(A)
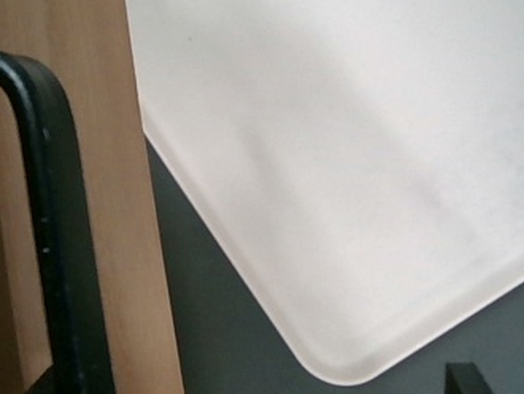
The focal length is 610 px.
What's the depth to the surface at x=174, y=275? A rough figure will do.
It's roughly 0.43 m from the lens.

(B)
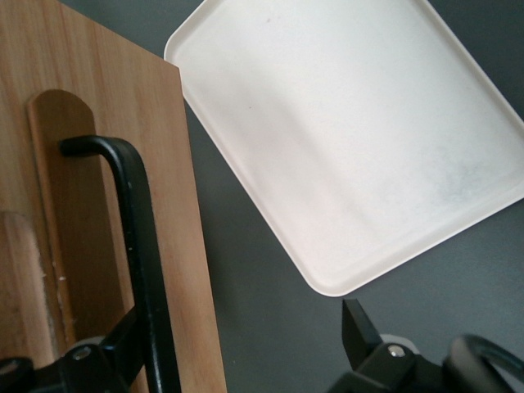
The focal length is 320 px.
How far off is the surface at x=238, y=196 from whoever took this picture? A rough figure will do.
Around 0.40 m.

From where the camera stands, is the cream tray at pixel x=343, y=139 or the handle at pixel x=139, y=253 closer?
It's the handle.

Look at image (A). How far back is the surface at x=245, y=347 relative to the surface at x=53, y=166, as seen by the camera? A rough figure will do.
The surface at x=245, y=347 is farther by 0.28 m.

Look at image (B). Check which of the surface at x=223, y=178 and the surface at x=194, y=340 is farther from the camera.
The surface at x=223, y=178 is farther.

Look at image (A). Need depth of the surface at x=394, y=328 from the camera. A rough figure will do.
That's 0.38 m.

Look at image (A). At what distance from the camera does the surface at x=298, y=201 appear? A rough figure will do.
0.39 m or so.

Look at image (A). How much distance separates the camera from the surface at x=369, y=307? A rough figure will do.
Looks like 0.38 m.

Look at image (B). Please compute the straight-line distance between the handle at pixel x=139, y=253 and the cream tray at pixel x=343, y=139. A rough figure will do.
Just about 0.28 m.

